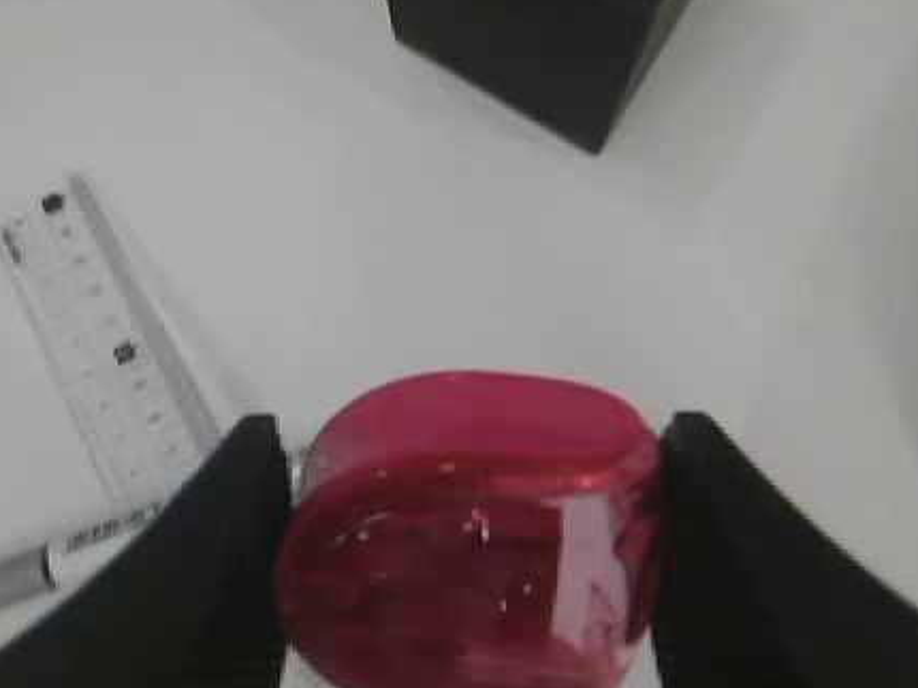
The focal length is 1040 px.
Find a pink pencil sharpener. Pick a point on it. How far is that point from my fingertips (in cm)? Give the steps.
Where the fingertips would meet: at (466, 442), depth ≈ 12.1 cm
Pink pencil sharpener: at (475, 545), depth ≈ 10.0 cm
Forward = object depth − fingertip depth = 10.0 − 12.1 = -2.1 cm
Right of the fingertips ≈ 0.1 cm
Down from the fingertips ≈ 0.6 cm
Straight-line distance = √(forward² + right² + down²) = √((-2.1)² + 0.1² + 0.6²) = 2.2 cm
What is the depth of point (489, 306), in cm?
29.8
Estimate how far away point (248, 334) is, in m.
0.297
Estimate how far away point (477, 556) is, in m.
0.101
